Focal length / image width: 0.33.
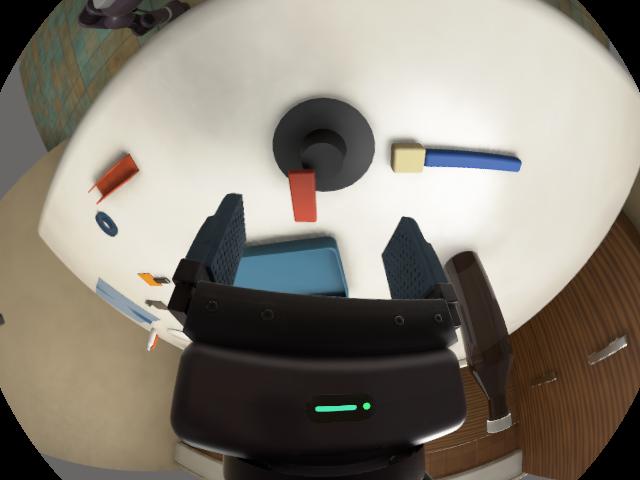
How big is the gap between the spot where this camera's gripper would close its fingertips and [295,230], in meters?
0.129

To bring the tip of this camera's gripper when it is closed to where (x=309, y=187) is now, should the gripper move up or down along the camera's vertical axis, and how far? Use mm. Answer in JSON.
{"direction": "up", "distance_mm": 33}

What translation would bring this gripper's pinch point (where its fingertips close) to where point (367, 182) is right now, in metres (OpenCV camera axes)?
(0.047, -0.050, 0.072)

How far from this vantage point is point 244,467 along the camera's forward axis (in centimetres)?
2.8

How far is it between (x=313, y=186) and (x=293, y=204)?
0.080 feet

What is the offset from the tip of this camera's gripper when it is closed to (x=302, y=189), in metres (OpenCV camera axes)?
(-0.014, -0.031, 0.029)

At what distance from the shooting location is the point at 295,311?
2.46 inches

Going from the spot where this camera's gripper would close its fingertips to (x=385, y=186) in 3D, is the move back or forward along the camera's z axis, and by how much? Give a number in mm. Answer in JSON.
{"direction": "forward", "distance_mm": 73}

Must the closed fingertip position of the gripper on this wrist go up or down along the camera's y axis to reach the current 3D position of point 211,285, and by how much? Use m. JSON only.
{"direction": "down", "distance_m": 0.023}

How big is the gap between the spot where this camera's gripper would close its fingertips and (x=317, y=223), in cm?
11.6

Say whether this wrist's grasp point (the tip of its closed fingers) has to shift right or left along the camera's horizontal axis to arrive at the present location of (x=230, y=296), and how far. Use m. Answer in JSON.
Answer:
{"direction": "left", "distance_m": 0.029}

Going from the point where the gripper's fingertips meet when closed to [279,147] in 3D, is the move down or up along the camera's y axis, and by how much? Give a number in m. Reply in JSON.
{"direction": "up", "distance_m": 0.073}

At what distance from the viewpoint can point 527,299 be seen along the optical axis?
422 mm

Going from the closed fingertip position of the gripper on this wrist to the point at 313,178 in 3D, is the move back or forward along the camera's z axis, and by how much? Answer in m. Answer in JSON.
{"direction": "forward", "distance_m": 0.022}

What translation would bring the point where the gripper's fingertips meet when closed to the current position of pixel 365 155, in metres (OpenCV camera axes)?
(0.039, -0.066, 0.042)

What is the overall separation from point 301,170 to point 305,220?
4.7 cm

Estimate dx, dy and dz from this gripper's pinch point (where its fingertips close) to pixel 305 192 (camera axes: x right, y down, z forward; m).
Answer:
(-0.012, -0.029, 0.031)

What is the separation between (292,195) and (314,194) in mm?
18

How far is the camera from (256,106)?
0.493ft

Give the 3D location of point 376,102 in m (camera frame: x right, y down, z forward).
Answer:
(0.046, -0.112, 0.144)
